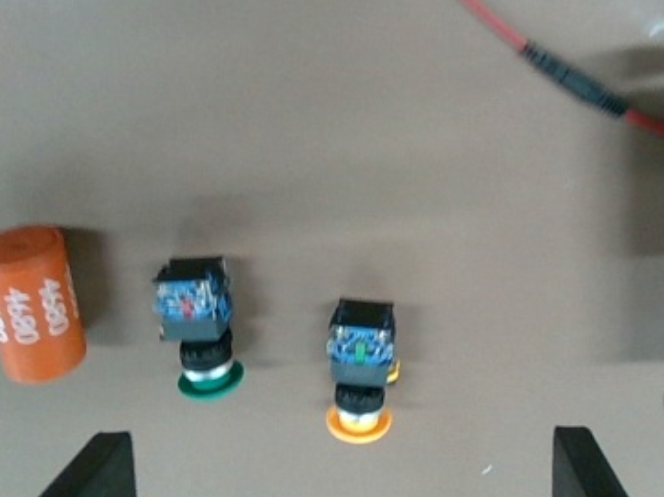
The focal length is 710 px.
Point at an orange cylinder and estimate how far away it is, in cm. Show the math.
Location: (22, 265)
Edges: (14, 230), (47, 381)
Size in pixels = √((47 − 14)² + (381 − 230)²) = 155 px
Physical size ≈ 8.8 cm
Depth = focal length × physical size / size in pixels = 710 × 8.8 / 155 = 40.3 cm
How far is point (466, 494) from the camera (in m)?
0.47
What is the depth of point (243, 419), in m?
0.46
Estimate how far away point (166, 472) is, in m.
0.48
